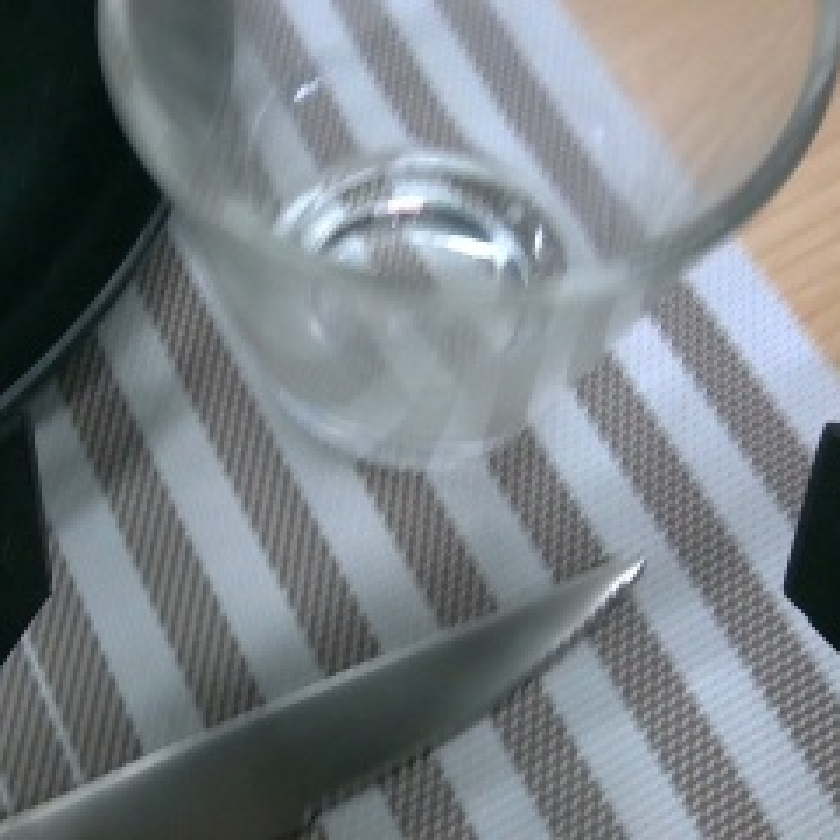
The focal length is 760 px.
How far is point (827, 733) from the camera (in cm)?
13.3
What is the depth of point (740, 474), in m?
0.146
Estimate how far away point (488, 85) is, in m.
0.172
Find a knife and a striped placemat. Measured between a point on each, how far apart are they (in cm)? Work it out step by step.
Knife: at (239, 778), depth ≈ 12.9 cm
Striped placemat: at (260, 561), depth ≈ 14.3 cm
Offset in the image plane ≈ 3.4 cm
Depth offset = 14.3 - 12.9 = 1.4 cm
Total distance = sqrt(offset in the image plane^2 + depth offset^2) = sqrt(3.4^2 + 1.4^2) = 3.7 cm
